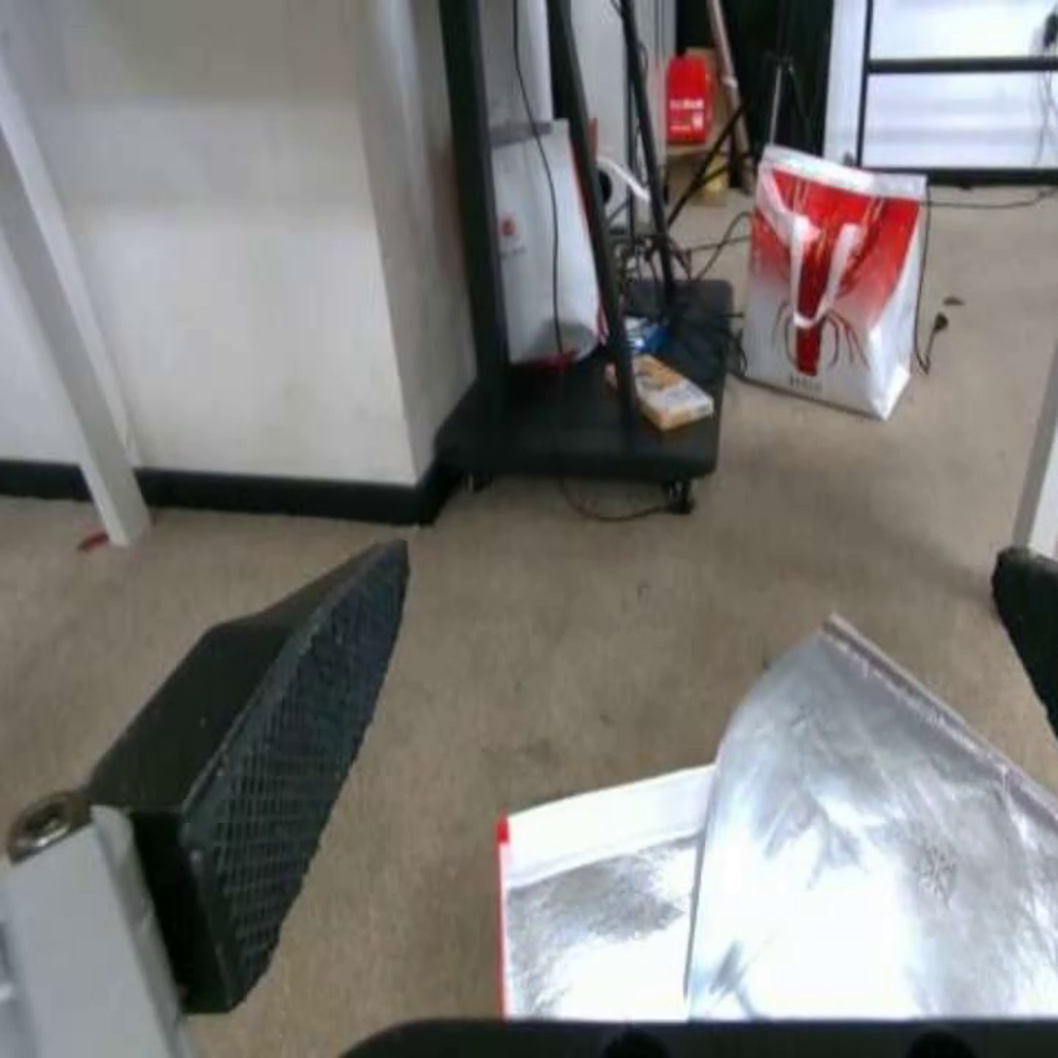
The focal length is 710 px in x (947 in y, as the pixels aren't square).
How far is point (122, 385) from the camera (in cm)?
101.9
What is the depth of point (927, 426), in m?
1.232
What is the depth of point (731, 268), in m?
1.857
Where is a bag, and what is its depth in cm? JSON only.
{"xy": [838, 254], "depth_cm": 118.2}
